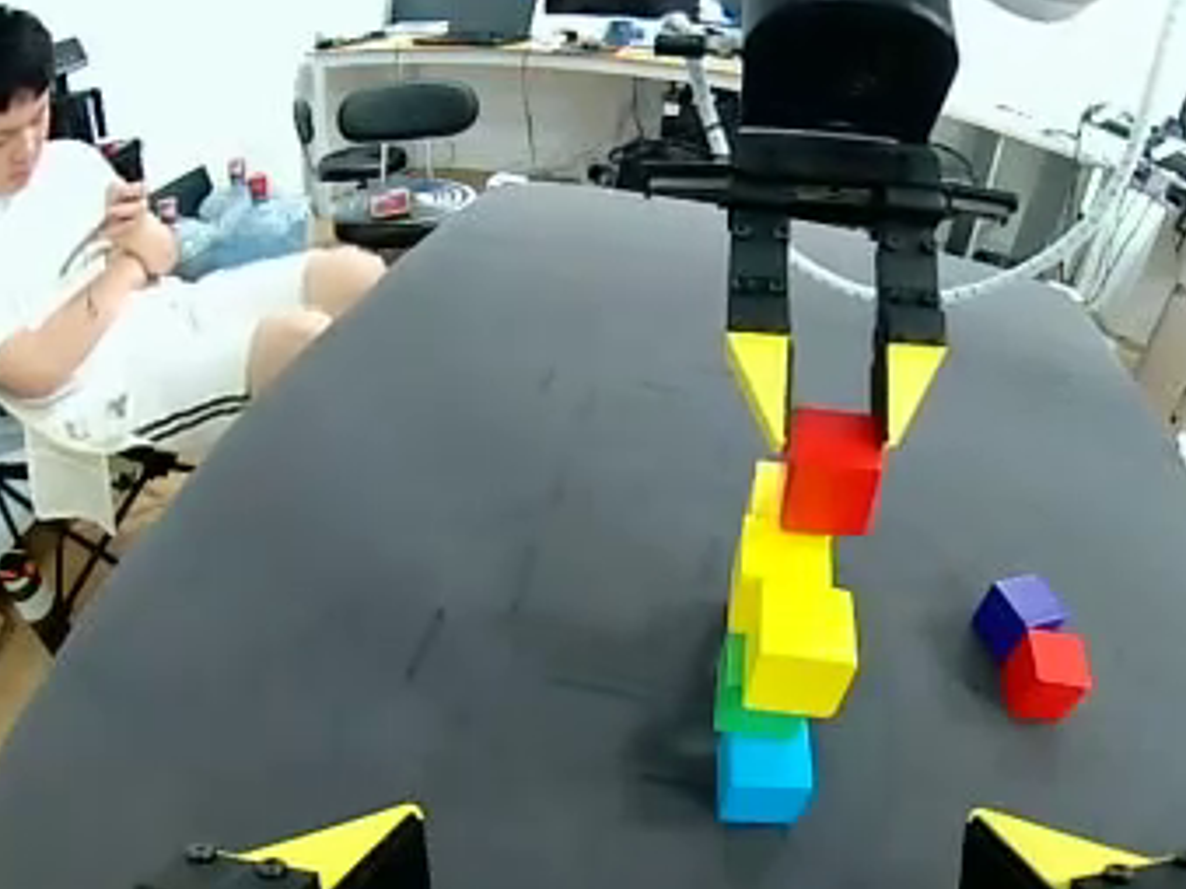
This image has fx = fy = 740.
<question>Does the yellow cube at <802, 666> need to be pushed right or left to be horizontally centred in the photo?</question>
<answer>left</answer>
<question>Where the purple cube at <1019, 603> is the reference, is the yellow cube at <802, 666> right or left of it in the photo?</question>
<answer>left</answer>
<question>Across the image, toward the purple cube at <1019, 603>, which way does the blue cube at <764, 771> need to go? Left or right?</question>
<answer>right</answer>
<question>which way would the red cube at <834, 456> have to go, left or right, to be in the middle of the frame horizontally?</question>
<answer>left</answer>
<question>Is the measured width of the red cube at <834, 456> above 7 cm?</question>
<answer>no</answer>
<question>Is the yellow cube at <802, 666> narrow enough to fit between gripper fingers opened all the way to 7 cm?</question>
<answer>yes</answer>
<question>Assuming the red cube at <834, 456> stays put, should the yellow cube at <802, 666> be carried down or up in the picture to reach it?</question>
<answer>up</answer>
